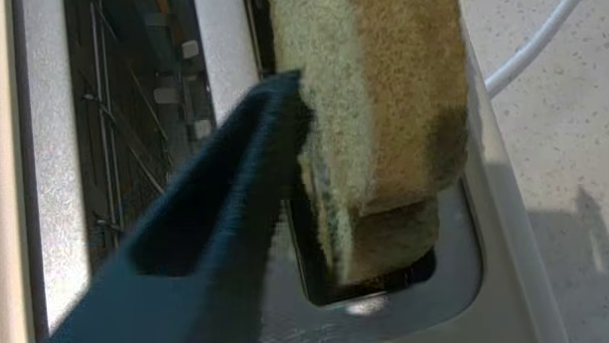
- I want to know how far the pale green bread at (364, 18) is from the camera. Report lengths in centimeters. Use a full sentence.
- In this image, the depth of the pale green bread at (364, 18) is roughly 9.1cm.
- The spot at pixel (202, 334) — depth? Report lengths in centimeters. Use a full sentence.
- Measured from the camera, the spot at pixel (202, 334) is 7.6cm away.
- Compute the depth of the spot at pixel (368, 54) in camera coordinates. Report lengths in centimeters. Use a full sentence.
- In camera coordinates, the spot at pixel (368, 54) has a depth of 9.0cm.
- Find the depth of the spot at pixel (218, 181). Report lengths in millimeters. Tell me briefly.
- The depth of the spot at pixel (218, 181) is 96mm.
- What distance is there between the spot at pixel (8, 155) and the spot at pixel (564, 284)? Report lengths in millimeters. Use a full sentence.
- The real-world distance between the spot at pixel (8, 155) and the spot at pixel (564, 284) is approximately 260mm.
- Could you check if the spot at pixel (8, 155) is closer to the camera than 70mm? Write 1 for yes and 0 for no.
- 0
